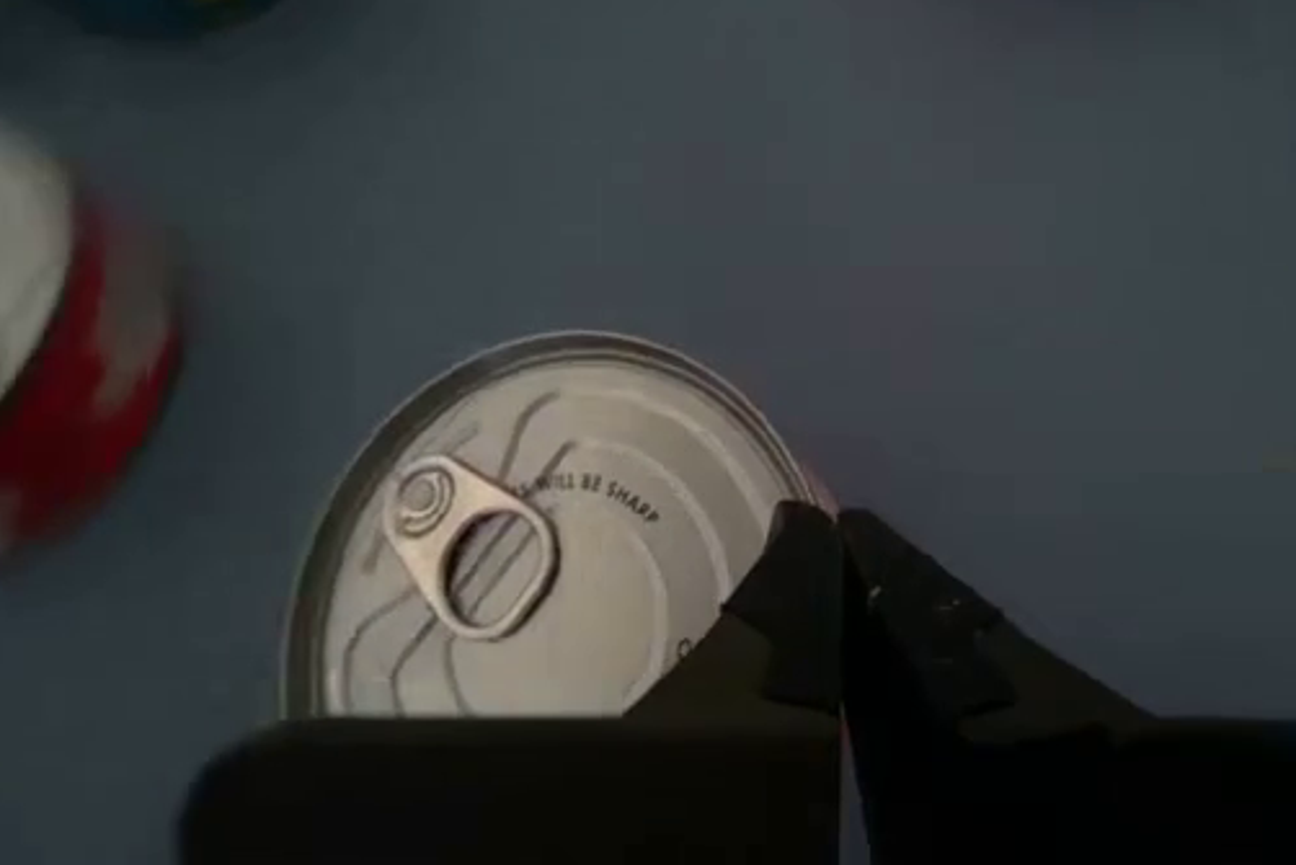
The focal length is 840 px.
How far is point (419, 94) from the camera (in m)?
0.192
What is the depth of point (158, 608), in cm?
15.4
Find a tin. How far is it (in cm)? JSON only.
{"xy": [58, 334], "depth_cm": 14.3}
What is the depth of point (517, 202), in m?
0.182
